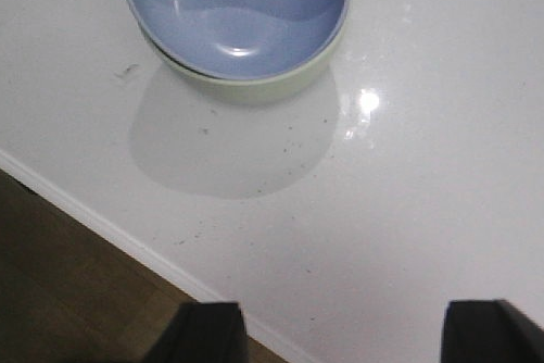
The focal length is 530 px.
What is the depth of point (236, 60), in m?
0.38
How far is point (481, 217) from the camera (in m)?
0.34
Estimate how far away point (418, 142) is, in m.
0.36
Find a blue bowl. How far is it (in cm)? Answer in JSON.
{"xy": [240, 14], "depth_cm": 38.3}
